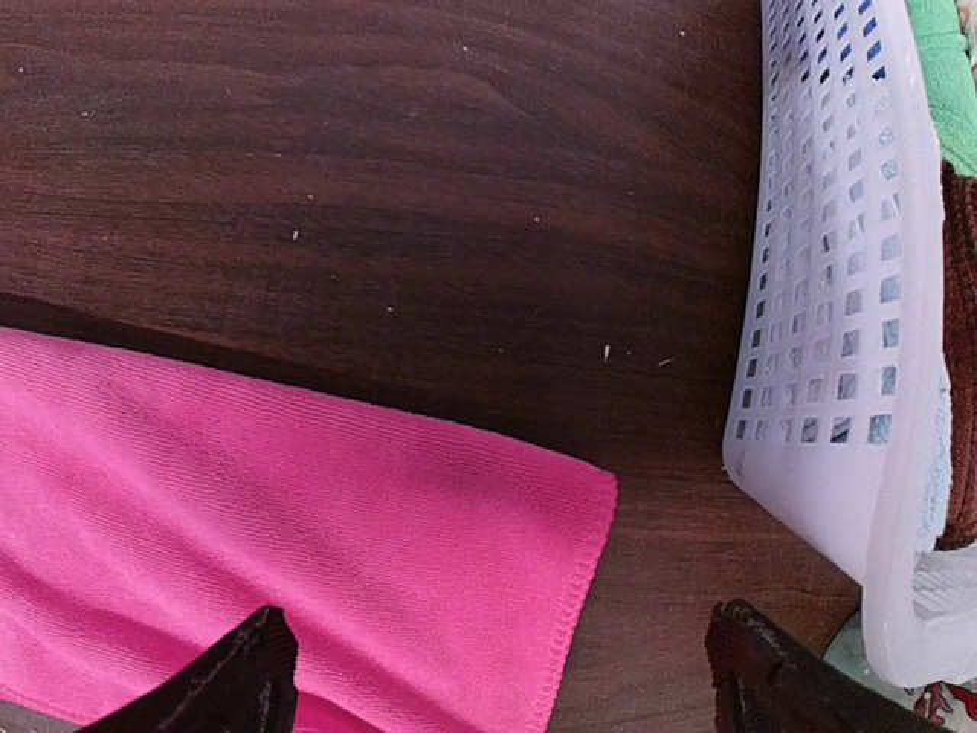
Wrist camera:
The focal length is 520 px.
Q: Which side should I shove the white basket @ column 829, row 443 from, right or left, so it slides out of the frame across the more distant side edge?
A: Right.
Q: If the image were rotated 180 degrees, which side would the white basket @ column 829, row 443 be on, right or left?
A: Left.
